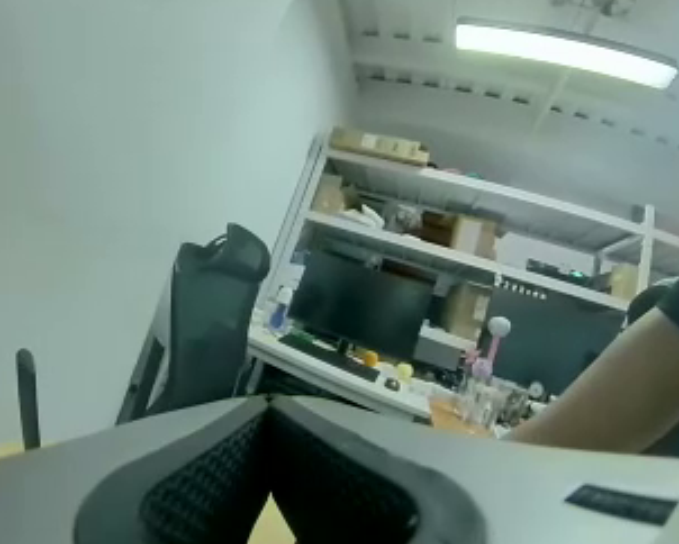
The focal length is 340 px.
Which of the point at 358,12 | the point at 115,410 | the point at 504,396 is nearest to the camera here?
the point at 115,410

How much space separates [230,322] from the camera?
116.4 centimetres

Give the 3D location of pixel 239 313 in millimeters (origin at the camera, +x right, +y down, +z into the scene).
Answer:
(-365, 160, 1222)

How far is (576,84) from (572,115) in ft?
1.37

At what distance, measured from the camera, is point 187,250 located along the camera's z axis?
34.62 inches

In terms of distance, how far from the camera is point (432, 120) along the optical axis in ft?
8.33

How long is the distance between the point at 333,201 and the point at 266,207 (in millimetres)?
464

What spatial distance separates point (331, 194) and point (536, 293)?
3.929ft

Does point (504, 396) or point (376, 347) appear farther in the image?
point (376, 347)

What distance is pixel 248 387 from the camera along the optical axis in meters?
1.78

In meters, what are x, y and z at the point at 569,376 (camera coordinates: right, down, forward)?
(0.927, 0.433, 1.280)

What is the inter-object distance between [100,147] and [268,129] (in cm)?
105.0

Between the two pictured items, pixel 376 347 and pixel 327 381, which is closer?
pixel 327 381

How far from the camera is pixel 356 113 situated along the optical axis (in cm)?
265.7

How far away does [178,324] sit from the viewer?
86.2 centimetres

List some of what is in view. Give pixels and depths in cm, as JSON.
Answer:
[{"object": "ceiling light", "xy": [567, 55], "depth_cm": 137.6}]

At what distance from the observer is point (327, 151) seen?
1.98 meters

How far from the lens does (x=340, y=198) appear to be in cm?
201.0
